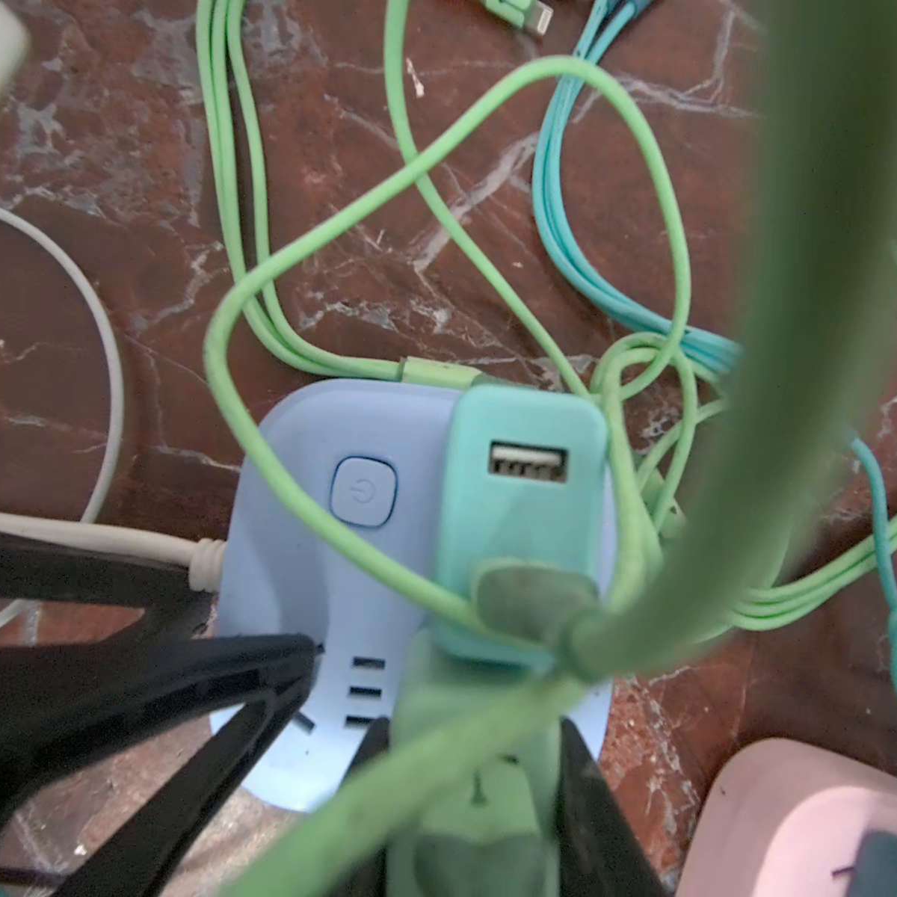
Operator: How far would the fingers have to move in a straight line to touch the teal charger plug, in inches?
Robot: 2.0 inches
